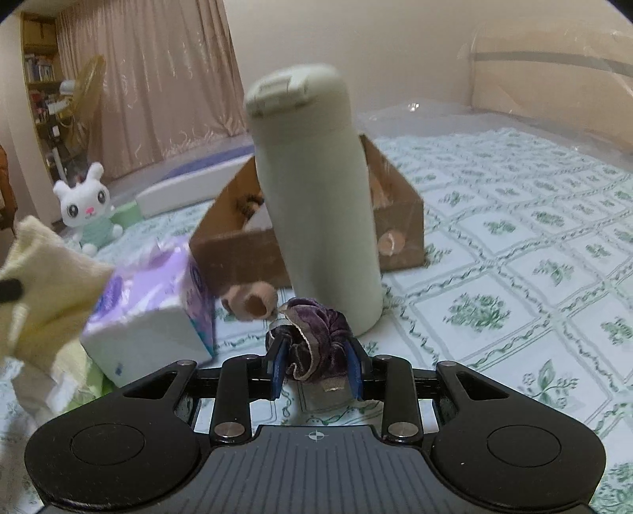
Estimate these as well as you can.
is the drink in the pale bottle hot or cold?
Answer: can't tell from the photo
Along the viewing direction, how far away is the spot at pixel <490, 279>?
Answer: The spot at pixel <490, 279> sits about 22.2 centimeters away.
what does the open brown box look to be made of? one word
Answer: cardboard
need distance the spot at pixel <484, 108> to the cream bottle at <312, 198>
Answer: About 164.1 centimeters.
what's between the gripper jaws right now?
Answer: a purple scrunchie
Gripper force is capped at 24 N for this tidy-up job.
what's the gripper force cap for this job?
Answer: The gripper force cap is 24 N.
